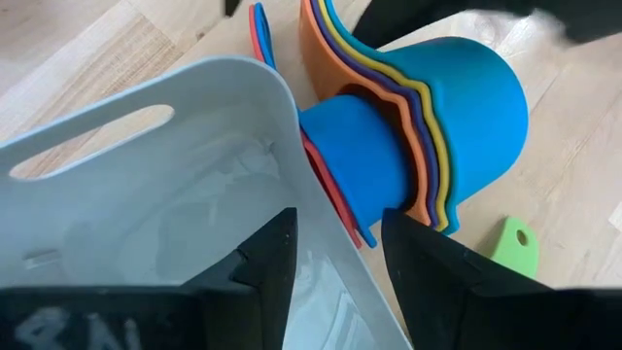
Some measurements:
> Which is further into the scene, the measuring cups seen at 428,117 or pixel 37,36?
Pixel 37,36
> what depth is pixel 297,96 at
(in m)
Approximately 0.190 meters
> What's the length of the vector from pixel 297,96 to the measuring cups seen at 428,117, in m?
Approximately 0.095 meters
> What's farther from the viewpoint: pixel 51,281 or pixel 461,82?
Pixel 51,281
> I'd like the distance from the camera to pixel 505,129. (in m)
Approximately 0.126 meters
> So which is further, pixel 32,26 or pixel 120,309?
Pixel 32,26
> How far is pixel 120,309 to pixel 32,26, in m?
Approximately 0.202 meters
